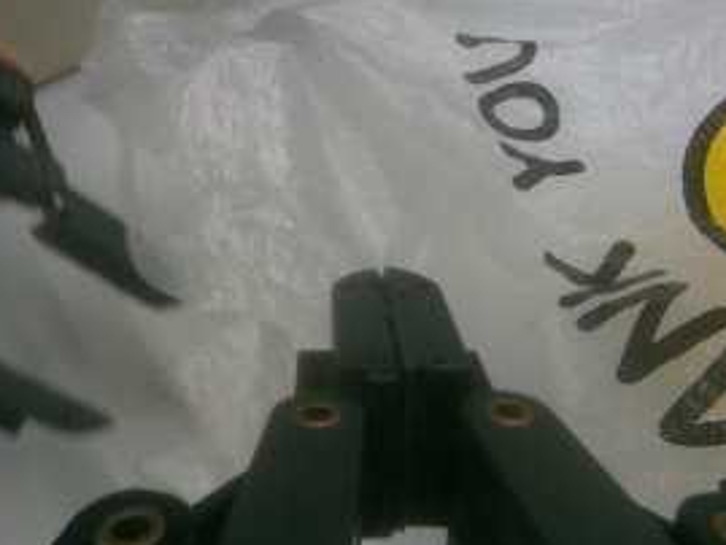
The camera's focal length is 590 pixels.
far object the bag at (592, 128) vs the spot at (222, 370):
The bag at (592, 128)
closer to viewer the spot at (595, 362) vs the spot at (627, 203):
The spot at (595, 362)
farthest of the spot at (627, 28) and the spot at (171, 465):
The spot at (627, 28)
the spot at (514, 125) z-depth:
25.5 cm
